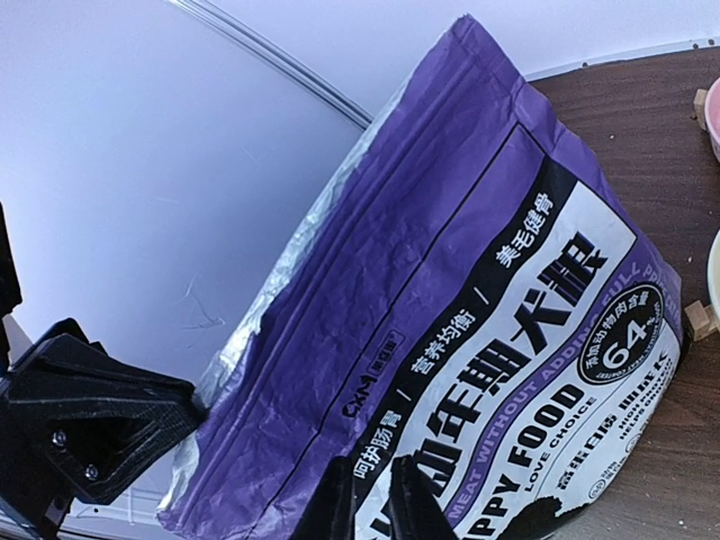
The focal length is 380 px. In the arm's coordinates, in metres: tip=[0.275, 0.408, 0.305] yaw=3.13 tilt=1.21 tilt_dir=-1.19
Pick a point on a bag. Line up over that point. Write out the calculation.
Bag: at (470, 317)
Spot straight below the gripper: (576, 469)
Offset right in the image ≈ 0.013 m, after correcting for the viewing angle (in raw pixels, the point is left of the landing spot)
Offset up in the image ≈ 0.056 m
Image right, in the arm's axes = (cos(yaw), sin(yaw)) = (cos(3.13), sin(3.13)) = (-1.000, 0.012)
Image up, in the arm's axes = (-sin(yaw), cos(yaw)) = (-0.012, -1.000)
Move = offset right × image right + offset up × image up = 0.013 × (-1.000, 0.012) + 0.056 × (-0.012, -1.000) = (-0.014, -0.056) m
Target = tip + move = (0.275, 0.408) + (-0.014, -0.056) = (0.261, 0.352) m
Length of the move = √((-0.014)² + (-0.056)²) = 0.058 m
Already lined up (within 0.02 m)? 0.058 ≥ 0.02, so no
